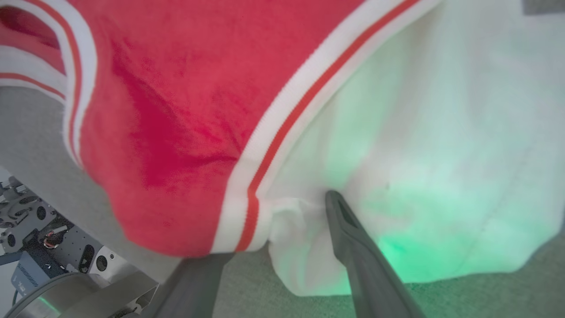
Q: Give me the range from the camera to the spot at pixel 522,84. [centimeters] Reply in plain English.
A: About 7.1 centimeters.
